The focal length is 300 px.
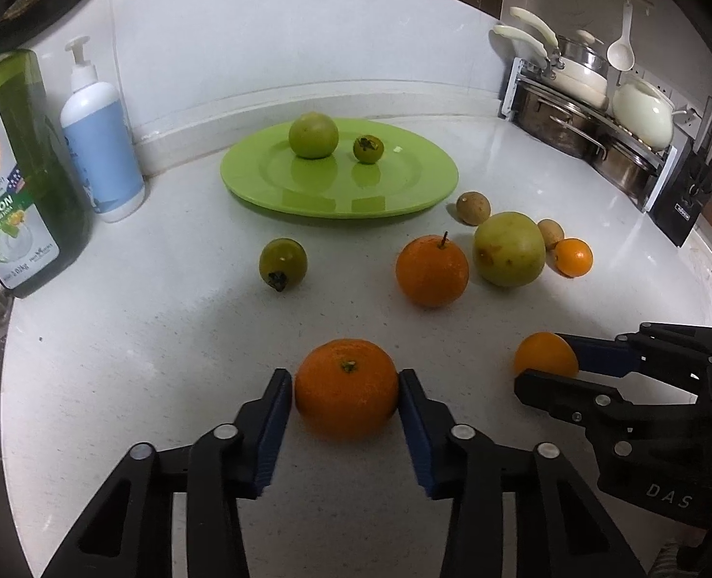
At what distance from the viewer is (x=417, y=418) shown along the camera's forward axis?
0.280 feet

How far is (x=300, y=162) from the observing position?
0.885ft

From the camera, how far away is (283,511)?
93 mm

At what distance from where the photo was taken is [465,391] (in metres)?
0.136

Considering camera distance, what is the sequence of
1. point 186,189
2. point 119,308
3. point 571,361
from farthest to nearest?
point 186,189 > point 119,308 > point 571,361

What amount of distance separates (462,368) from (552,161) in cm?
49.1

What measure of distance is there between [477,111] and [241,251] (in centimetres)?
60.0

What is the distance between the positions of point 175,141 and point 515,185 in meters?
0.398

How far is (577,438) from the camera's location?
116mm

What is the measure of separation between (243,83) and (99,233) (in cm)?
23.6

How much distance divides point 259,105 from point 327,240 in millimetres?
242

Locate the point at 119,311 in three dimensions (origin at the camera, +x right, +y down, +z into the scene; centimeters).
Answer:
(-15.4, 1.3, 14.8)

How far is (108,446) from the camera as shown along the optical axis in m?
0.093

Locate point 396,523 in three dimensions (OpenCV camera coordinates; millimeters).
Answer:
(18, 96, 93)

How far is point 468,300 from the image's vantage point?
17.5cm

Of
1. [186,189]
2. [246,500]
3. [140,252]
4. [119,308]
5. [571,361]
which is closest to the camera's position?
[246,500]

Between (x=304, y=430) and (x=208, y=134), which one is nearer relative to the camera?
(x=304, y=430)

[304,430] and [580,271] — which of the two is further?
[580,271]

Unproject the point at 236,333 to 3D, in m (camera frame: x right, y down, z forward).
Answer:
(-0.063, 0.023, 0.148)

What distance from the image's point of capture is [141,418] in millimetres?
108

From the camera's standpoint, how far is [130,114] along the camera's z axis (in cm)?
21.2

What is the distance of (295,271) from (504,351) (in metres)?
0.127

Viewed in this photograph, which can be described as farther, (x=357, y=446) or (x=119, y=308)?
(x=119, y=308)
